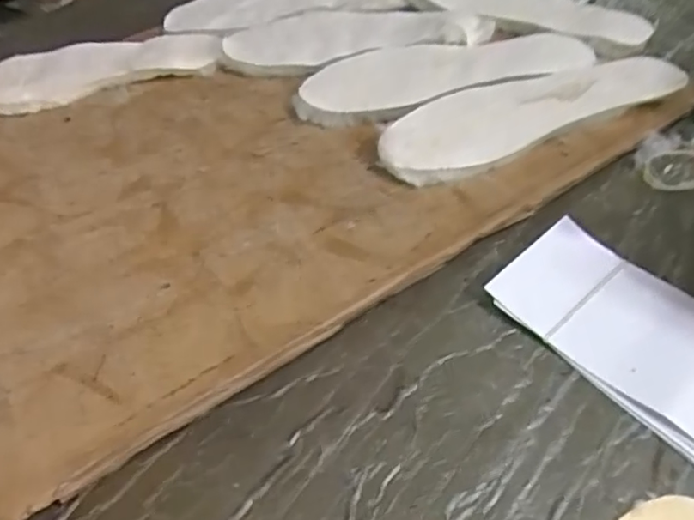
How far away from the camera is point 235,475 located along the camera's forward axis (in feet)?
1.16

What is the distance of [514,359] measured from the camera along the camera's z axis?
0.39 meters

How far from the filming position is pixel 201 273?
449 mm

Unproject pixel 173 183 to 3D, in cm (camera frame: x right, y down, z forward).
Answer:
(-14.9, -6.6, 52.4)

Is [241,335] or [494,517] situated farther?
[241,335]

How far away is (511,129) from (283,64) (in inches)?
9.30

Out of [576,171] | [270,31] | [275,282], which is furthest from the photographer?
[270,31]

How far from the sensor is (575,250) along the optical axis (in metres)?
0.43

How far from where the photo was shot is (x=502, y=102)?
532mm

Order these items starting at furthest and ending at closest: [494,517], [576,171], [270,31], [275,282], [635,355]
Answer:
[270,31]
[576,171]
[275,282]
[635,355]
[494,517]

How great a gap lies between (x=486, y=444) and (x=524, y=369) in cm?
5.9

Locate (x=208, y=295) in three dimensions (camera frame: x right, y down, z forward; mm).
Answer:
(-99, 25, 435)

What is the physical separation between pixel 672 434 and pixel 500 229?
0.595 feet

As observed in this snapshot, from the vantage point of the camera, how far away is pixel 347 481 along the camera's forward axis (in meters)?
0.34

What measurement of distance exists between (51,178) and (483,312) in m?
0.38

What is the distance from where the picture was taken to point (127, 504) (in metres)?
0.35

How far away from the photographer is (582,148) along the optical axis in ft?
1.64

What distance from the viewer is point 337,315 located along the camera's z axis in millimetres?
414

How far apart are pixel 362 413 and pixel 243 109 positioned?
34.2cm

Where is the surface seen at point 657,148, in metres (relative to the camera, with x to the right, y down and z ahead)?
(0.251, -0.090, 0.493)

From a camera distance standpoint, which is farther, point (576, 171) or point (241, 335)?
point (576, 171)

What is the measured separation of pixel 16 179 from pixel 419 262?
36.1cm
